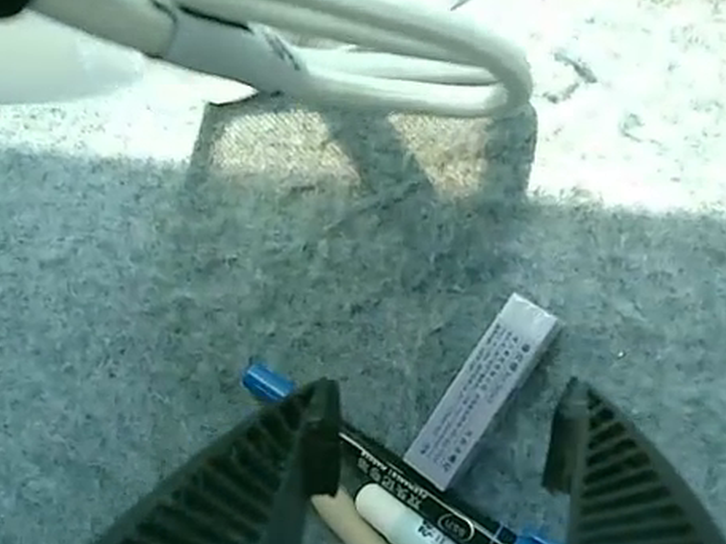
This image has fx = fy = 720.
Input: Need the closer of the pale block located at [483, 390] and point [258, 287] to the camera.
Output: The pale block located at [483, 390] is closer to the camera.
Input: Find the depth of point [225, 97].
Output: Looks like 27.2 centimetres.
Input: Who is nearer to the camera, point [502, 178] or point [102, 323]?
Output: point [502, 178]
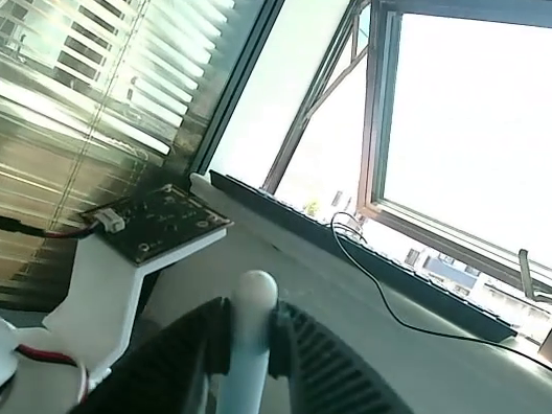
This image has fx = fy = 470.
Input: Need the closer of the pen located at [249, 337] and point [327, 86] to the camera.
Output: The pen located at [249, 337] is closer to the camera.
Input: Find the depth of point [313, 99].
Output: Looks like 88.5 centimetres.
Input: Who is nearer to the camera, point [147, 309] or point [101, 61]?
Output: point [101, 61]
